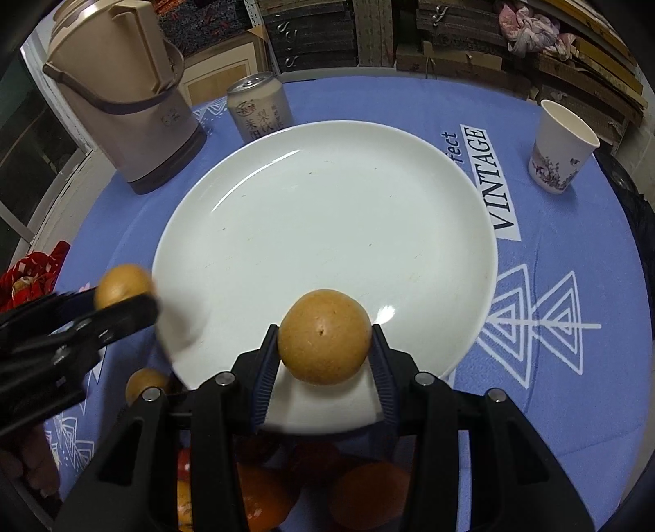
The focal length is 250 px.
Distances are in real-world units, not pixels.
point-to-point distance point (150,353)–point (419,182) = 0.278 meters
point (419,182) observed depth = 0.191 meters
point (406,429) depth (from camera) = 0.060 meters
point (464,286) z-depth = 0.138 meters
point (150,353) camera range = 0.177 meters
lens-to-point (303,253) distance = 0.188 meters
